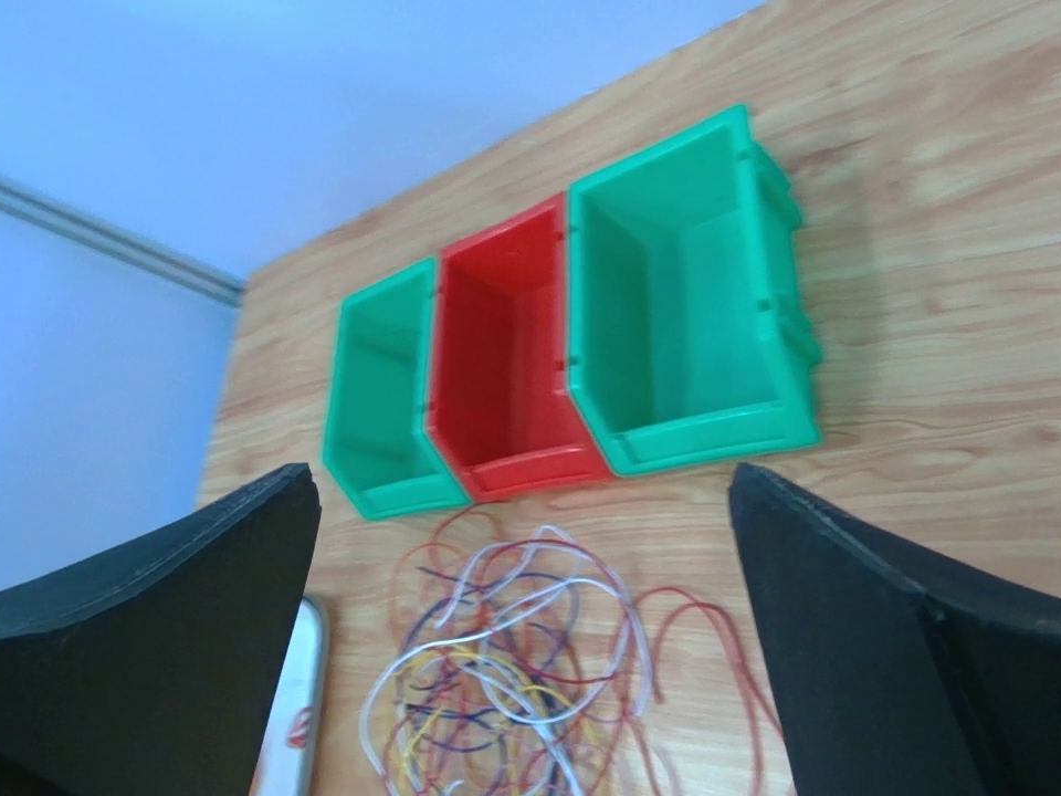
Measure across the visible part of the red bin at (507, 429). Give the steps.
Real size ~ 18.2 cm
Edges: (482, 231), (525, 491)
Apparent size = sqrt((525 - 482)**2 + (491 - 231)**2) = 264 px
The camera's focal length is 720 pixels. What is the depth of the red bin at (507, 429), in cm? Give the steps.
Depth = focal length * real size / apparent size = 720 * 18.2 / 264 = 49.6 cm
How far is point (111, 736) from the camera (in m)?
0.076
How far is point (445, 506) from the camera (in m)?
0.521
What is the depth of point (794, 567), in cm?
11.3
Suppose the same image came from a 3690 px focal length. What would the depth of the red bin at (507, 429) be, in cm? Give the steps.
Depth = focal length * real size / apparent size = 3690 * 18.2 / 264 = 254.4 cm
